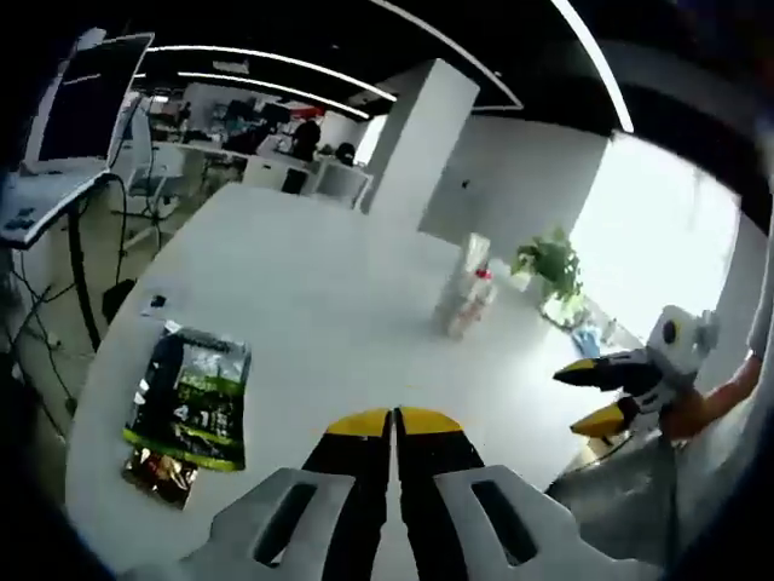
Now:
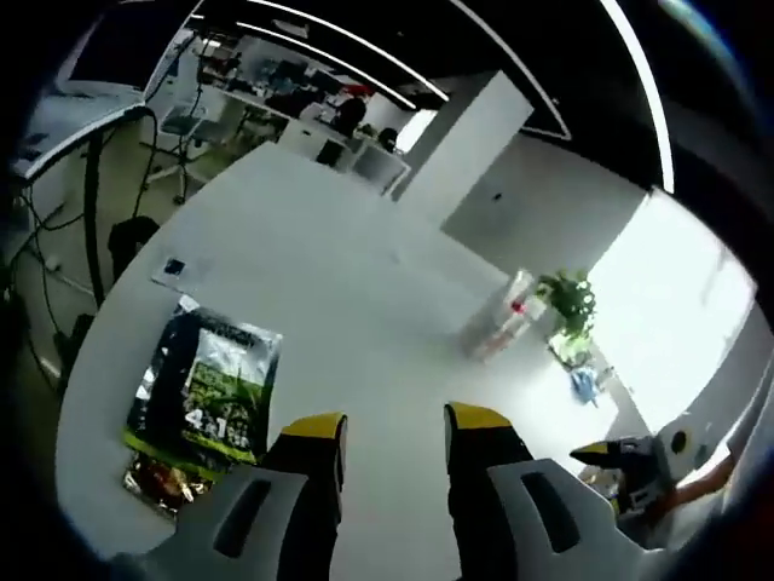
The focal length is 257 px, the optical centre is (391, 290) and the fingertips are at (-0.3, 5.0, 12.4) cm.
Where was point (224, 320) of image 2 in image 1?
[203, 335]
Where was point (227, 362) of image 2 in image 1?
[208, 366]
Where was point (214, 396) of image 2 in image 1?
[198, 394]
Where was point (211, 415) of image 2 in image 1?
[195, 409]
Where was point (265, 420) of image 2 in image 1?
[240, 409]
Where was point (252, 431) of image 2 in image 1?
[230, 419]
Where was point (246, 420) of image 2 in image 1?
[224, 410]
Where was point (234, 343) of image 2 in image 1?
[212, 351]
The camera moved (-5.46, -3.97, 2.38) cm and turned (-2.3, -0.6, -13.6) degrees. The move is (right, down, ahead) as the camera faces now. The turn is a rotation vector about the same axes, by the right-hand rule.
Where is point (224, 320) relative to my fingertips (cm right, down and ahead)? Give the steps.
Same point in image 1: (203, 335)
Lens distortion: too large to triangulate
Estimated depth: about 21.6 cm
Right of the camera: about -16.8 cm
Down from the camera: about 2.9 cm
From the fingertips = (right, down, depth) - fingertips = (-16.8, 2.9, 21.6) - (-0.3, 5.0, 12.4) = (-16.5, -2.1, 9.2) cm
Between the fingers? no
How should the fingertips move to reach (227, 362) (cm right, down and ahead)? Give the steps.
Same point in image 1: (208, 366)
Lens distortion: too large to triangulate
Estimated depth: about 18.8 cm
Right of the camera: about -14.7 cm
Down from the camera: about 6.4 cm
From the fingertips = (right, down, depth) - fingertips = (-14.7, 6.4, 18.8) - (-0.3, 5.0, 12.4) = (-14.4, 1.4, 6.4) cm
Between the fingers? no
